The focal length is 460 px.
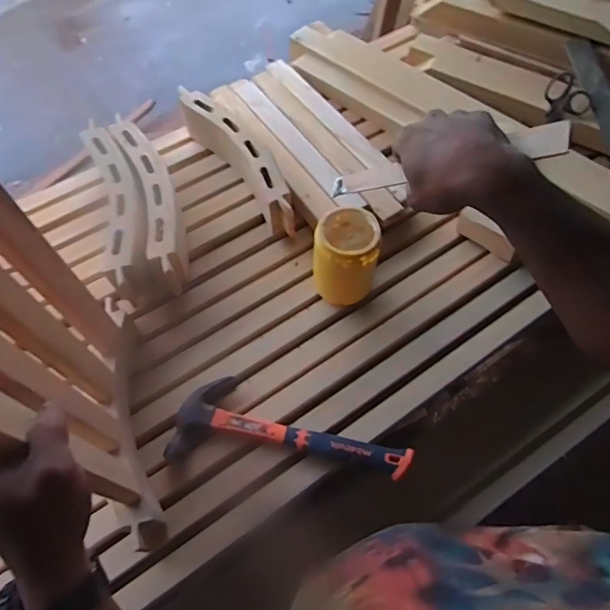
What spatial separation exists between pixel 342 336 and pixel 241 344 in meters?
0.166

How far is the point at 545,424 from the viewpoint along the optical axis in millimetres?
824

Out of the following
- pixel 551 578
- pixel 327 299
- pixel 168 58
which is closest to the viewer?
pixel 551 578

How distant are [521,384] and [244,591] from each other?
64.7cm

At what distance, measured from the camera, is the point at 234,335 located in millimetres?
765

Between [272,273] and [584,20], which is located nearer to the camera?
[272,273]

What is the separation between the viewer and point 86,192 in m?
0.803

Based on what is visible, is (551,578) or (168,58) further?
(168,58)

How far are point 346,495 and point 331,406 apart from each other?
34.6 centimetres

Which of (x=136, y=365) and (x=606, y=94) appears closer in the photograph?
(x=136, y=365)

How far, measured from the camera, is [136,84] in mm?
2363

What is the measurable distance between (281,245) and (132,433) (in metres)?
0.384

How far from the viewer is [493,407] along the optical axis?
88.0cm

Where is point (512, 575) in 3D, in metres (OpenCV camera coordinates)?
(0.128, 0.167, 0.285)

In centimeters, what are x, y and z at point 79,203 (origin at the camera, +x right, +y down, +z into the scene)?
(-38.5, -17.3, 79.1)

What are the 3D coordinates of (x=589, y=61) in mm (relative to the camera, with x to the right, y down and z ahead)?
(536, -460, 873)

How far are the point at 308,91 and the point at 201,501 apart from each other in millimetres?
750

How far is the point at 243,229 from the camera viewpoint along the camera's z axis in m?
0.810

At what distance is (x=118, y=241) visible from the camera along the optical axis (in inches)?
27.07

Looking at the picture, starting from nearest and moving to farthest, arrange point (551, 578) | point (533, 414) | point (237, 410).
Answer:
point (551, 578) < point (237, 410) < point (533, 414)

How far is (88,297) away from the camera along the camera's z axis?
560mm

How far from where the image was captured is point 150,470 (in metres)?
0.624

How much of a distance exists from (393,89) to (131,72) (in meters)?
2.024
